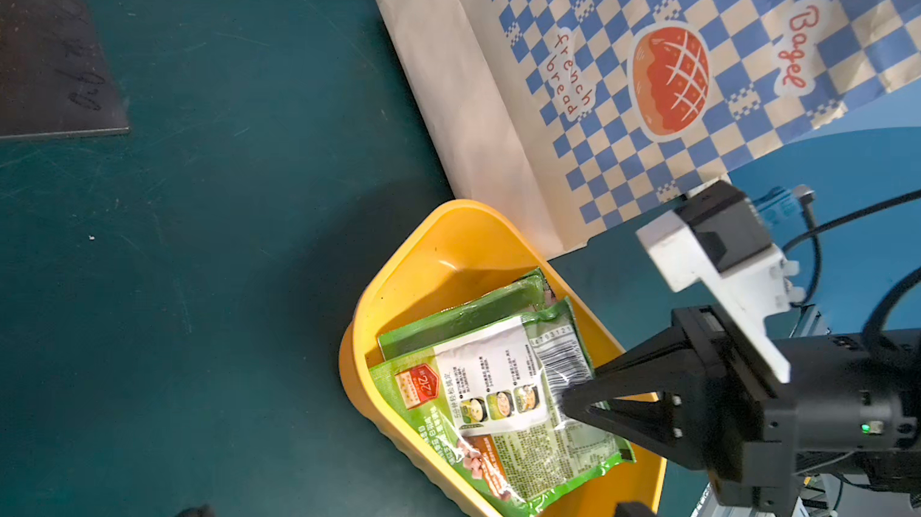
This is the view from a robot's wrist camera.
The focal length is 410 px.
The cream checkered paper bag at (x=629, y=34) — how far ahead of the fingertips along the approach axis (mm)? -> 205
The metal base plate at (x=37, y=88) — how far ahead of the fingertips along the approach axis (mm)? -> 187
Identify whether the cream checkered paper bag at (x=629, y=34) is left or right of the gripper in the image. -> right
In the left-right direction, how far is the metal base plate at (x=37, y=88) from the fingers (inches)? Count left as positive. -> 8.5
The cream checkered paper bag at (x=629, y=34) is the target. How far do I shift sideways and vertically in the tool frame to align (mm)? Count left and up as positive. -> -122, 95
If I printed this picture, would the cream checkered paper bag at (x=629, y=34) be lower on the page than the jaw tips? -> no
